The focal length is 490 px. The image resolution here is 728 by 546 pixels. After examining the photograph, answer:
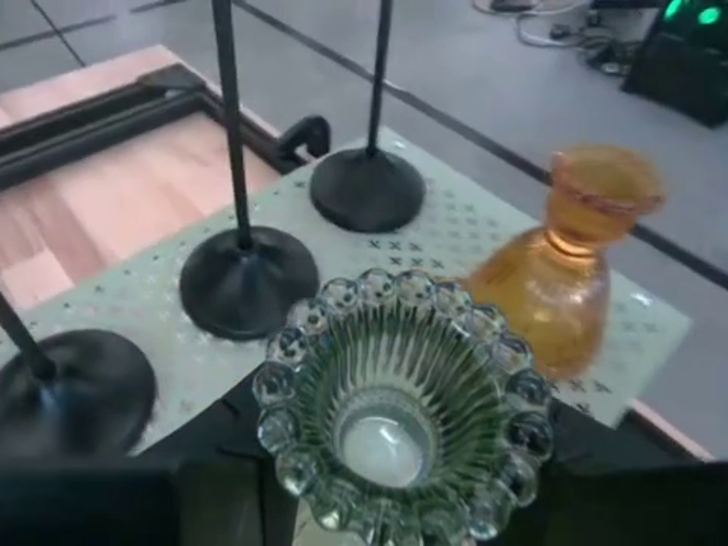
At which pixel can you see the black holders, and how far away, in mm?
[246,284], 219 mm

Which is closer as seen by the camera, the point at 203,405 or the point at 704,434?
the point at 203,405

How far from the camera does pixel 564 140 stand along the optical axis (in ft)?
7.033

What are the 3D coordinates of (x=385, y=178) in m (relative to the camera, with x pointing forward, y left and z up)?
(0.281, -0.012, 0.053)

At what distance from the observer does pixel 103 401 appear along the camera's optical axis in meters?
0.184

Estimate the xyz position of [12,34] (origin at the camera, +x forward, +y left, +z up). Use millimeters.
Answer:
(2396, 1796, 1223)

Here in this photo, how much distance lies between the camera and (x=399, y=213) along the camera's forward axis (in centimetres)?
27.3

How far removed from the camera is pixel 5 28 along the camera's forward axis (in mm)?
2433

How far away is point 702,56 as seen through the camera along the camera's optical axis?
2.204 meters

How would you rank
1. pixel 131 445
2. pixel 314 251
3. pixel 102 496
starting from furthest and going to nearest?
pixel 314 251, pixel 131 445, pixel 102 496

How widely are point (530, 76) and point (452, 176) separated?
2.487 meters

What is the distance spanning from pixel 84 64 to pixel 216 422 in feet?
9.172

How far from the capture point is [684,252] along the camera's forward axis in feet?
5.643

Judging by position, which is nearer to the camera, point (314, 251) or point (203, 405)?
point (203, 405)

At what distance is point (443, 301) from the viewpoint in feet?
0.264

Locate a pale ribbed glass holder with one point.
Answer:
(396,402)

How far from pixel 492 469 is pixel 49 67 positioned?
285.8cm

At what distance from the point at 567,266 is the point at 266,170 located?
37.3 centimetres

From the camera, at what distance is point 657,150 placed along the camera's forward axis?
2.139 metres
